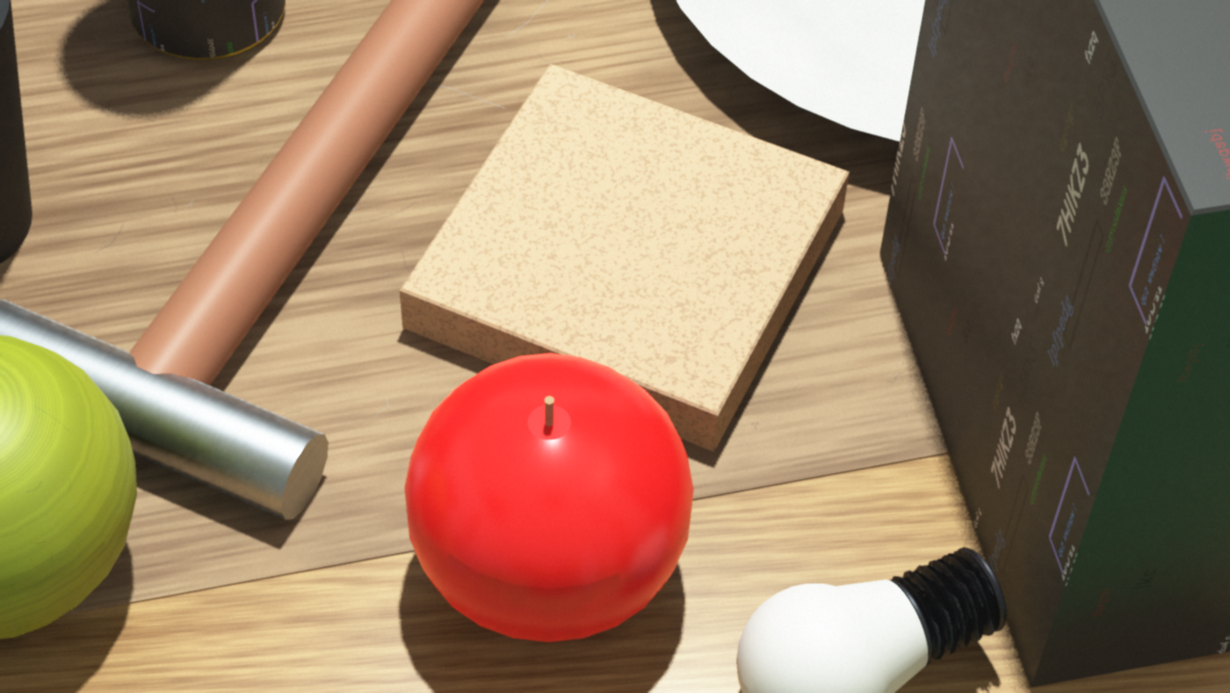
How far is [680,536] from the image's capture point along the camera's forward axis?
2.127ft

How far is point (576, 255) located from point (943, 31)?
0.139 metres

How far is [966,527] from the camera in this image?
70.4cm

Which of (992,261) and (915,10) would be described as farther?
(915,10)

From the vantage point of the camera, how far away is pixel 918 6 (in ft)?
2.697

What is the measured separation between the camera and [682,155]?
2.487 feet

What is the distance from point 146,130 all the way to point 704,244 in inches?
7.54

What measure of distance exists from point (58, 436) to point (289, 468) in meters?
0.074

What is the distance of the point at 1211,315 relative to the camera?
0.537 metres

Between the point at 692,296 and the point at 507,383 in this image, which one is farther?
the point at 692,296

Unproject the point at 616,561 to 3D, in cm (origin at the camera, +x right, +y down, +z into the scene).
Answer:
(0.0, 5.6, 63.0)

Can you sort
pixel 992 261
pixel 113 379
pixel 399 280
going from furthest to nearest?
pixel 399 280 → pixel 113 379 → pixel 992 261

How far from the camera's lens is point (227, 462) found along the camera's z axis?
26.94 inches

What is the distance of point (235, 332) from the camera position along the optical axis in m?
0.718

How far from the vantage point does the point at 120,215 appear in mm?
765

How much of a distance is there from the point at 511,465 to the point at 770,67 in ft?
0.699

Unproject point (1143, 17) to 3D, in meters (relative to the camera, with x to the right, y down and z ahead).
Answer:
(0.118, -0.074, 0.537)

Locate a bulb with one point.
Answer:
[869, 629]
